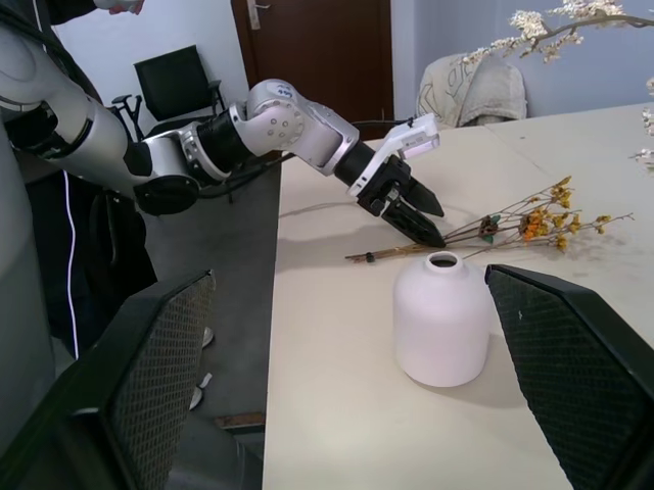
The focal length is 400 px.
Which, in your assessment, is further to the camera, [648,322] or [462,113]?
[462,113]

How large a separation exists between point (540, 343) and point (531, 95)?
4.492 feet

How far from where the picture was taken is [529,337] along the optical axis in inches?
3.30

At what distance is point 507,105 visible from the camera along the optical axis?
3.943 feet

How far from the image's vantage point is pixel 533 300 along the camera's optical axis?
8.2 cm

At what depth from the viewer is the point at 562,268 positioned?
0.405m

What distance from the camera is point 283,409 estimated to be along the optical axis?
0.313 meters

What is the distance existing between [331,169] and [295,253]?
0.366 feet

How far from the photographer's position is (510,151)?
66.3 centimetres

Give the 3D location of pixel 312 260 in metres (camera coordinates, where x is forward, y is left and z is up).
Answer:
(0.467, 0.010, -0.021)

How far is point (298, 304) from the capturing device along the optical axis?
411mm

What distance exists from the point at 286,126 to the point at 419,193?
16.3 cm

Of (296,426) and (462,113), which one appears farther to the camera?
(462,113)

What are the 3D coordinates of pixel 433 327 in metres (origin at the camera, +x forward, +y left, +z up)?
(0.282, -0.079, -0.060)

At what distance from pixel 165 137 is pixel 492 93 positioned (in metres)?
1.077

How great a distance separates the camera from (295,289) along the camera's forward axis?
42.9 centimetres

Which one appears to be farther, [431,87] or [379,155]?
[431,87]
